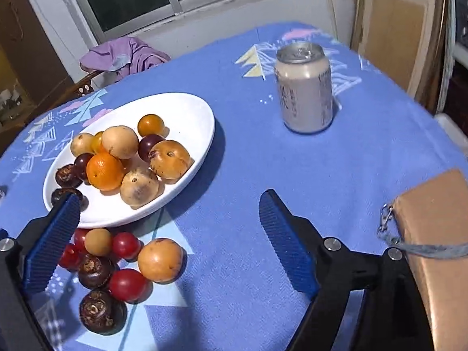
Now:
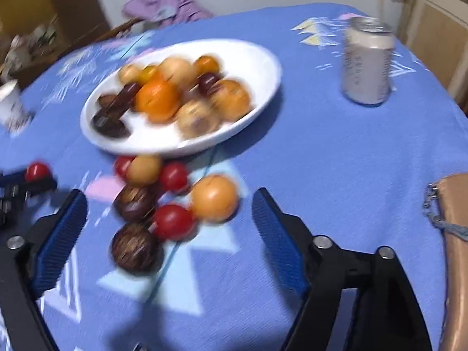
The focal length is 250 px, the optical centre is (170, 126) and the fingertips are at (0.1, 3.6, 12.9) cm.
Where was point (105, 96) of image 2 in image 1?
[63, 167]
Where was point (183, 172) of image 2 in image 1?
[131, 240]
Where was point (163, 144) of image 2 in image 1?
[111, 217]
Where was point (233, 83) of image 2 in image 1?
[170, 143]
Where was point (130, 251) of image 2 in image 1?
[95, 314]
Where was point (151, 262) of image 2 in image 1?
[112, 322]
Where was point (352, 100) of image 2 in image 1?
[295, 131]
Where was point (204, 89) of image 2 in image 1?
[145, 153]
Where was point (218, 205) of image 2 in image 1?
[160, 269]
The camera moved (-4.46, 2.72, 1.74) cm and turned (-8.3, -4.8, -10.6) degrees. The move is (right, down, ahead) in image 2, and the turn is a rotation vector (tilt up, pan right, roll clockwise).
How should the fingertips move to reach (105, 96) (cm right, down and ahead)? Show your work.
Same point in image 1: (63, 167)
Lens distortion: too large to triangulate
Estimated depth ≈ 33.4 cm
Right of the camera ≈ -9.0 cm
Down from the camera ≈ -4.1 cm
From the fingertips = (right, down, depth) − fingertips = (-9.0, -4.1, 33.4) − (0.1, 3.6, 12.9) = (-9.1, -7.7, 20.5) cm
Is that point where the fingertips would close? no
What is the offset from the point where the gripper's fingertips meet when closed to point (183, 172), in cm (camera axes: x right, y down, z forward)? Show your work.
Same point in image 1: (131, 240)
Lens distortion: too large to triangulate
Estimated depth ≈ 21.1 cm
Right of the camera ≈ 1.0 cm
Down from the camera ≈ 4.0 cm
From the fingertips = (right, down, depth) − fingertips = (1.0, 4.0, 21.1) − (0.1, 3.6, 12.9) = (0.9, 0.4, 8.2) cm
Is that point where the fingertips would close? no
